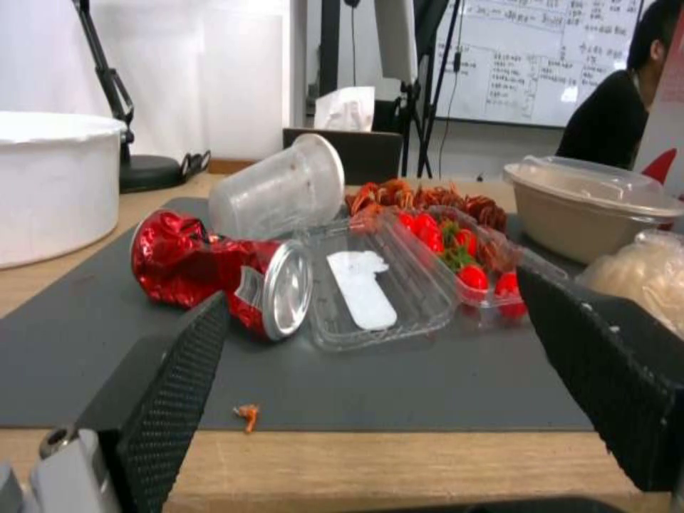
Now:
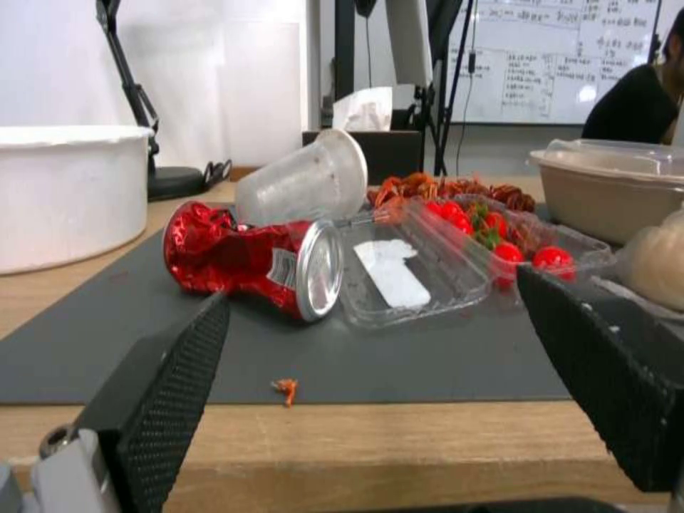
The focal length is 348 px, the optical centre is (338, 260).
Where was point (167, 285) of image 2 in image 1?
[136, 293]
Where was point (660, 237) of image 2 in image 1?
[614, 268]
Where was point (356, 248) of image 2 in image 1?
[329, 258]
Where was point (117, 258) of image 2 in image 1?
[85, 259]
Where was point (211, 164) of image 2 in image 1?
[189, 155]
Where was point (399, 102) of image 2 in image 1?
[385, 93]
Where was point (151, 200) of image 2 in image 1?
[124, 193]
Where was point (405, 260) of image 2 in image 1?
[376, 275]
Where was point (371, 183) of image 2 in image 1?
[351, 185]
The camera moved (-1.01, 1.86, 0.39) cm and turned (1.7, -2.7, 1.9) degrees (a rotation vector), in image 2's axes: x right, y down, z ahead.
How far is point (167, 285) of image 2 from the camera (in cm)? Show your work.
Same point in image 1: (136, 293)
Lens distortion: small, but non-square pixels can throw off triangulation
Depth ≈ 29.2 cm
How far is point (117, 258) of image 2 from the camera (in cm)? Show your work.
Same point in image 1: (85, 259)
Lens distortion: small
With the camera's turn undone = (85, 259) rotated by (-1.7, 2.7, -1.9) degrees = (109, 277)
Disparity in y = 277 − 258 = 19 px
Pixels from centre = 277 − 260 = 17 px
Depth = (focal length × move down − pixels from centre × move ahead) / disparity = (348 × 1.86 − 17 × 0.39) / 19 = (647.28 − 6.63) / 19 = 640.65 / 19 = 33.7 cm
